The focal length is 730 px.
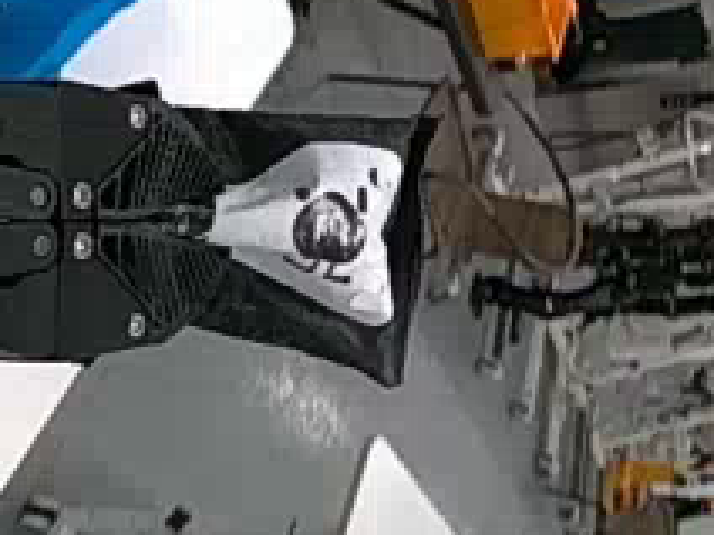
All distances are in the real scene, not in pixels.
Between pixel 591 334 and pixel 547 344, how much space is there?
64.4 centimetres

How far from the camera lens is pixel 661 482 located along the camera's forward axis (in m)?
5.647

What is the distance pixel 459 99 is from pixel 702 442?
3395mm

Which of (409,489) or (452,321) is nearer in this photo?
(409,489)

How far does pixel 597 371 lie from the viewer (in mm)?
4823

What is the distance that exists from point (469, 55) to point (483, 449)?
2.481m

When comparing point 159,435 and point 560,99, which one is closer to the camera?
point 159,435

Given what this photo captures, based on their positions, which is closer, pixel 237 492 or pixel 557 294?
pixel 237 492

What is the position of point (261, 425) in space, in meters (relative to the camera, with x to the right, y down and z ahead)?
(-0.249, 0.422, 2.051)

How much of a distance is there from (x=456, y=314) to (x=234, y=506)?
159.2cm

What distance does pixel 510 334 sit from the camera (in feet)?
12.276

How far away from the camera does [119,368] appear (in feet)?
5.407

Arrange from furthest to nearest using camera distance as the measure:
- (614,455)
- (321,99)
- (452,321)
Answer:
(614,455) → (452,321) → (321,99)

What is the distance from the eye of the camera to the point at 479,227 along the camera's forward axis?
6.839 ft

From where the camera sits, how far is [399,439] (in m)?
2.740

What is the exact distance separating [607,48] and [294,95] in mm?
3596

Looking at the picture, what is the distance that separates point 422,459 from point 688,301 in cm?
132.1

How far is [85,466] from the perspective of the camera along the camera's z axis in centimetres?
156.1

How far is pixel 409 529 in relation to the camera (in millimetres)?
1190

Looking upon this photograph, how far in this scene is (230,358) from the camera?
6.413 feet

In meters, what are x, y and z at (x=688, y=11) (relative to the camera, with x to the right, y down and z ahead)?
(2.384, -1.844, 4.885)

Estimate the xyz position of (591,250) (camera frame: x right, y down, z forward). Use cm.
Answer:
(102.7, -7.2, 310.5)

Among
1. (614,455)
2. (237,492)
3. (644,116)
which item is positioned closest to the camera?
(237,492)
